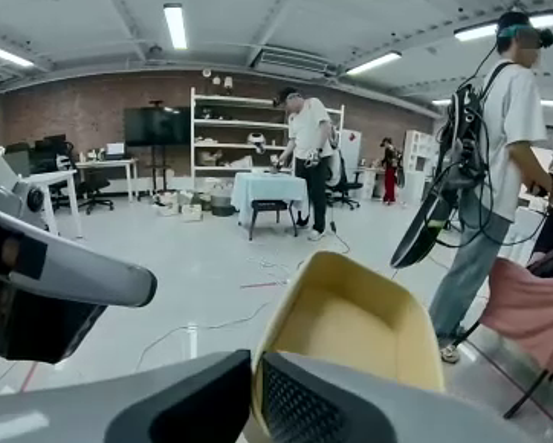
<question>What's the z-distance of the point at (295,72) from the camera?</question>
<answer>167.5 inches</answer>
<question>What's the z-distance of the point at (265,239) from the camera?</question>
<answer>97.5 inches</answer>
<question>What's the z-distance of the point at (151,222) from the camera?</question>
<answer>111.2 inches</answer>
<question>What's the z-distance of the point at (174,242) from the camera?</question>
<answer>89.1 inches</answer>
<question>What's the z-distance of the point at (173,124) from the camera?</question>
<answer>157.9 inches</answer>
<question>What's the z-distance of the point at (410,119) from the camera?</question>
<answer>215.6 inches</answer>
